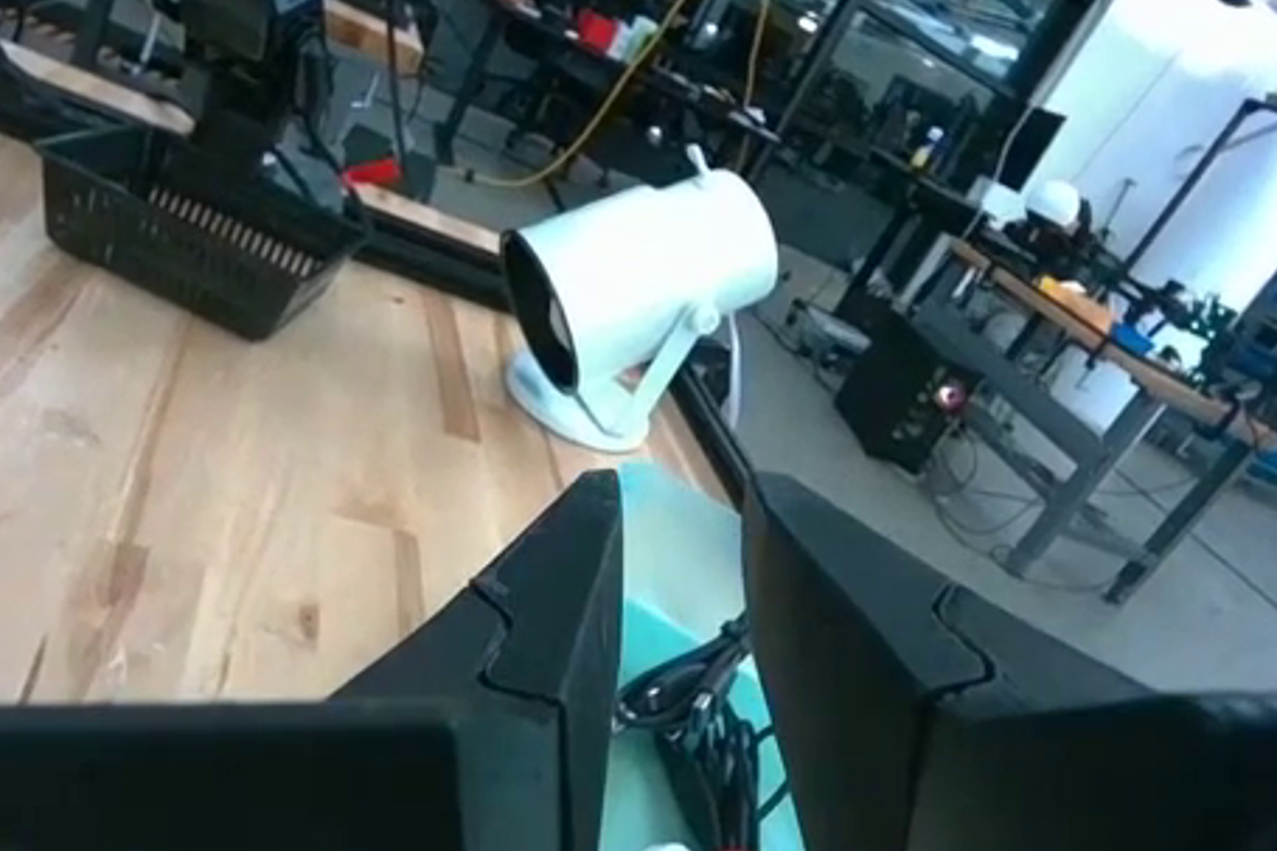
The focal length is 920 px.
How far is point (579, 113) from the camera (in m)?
3.965
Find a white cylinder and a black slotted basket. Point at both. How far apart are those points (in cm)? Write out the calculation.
White cylinder: at (658, 251), depth ≈ 54.4 cm
Black slotted basket: at (228, 245), depth ≈ 48.2 cm
Offset in the image plane ≈ 23.0 cm
Depth offset = 54.4 − 48.2 = 6.2 cm
Distance = √(offset in the image plane² + depth offset²) = √(23.0² + 6.2²) = 23.8 cm
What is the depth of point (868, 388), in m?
3.518
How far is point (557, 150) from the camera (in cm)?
402.5
